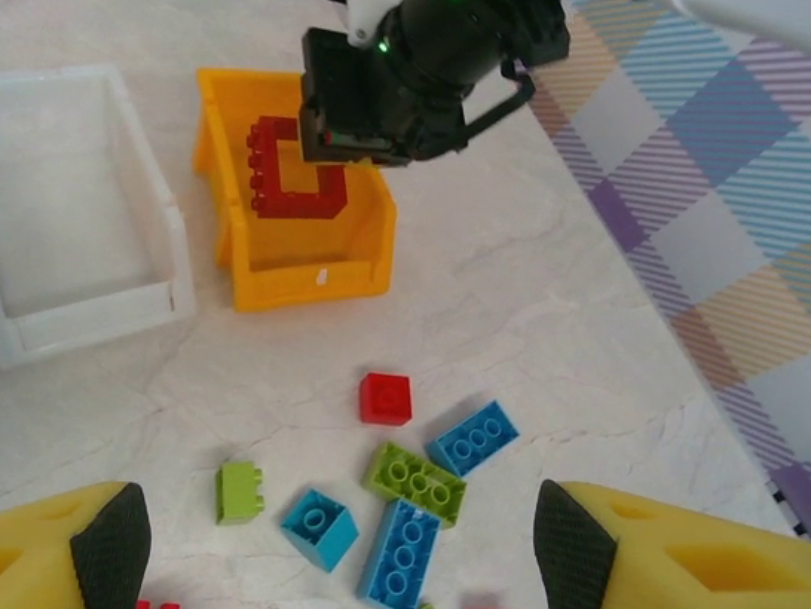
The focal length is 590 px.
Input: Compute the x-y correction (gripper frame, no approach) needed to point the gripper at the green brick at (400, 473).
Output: 4.2 cm to the right, 20.7 cm down
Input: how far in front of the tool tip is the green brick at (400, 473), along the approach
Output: 23.0 cm
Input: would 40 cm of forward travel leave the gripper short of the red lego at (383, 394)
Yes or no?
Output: No
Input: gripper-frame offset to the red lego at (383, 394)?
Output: 3.3 cm to the right, 17.2 cm down, 27.0 cm forward
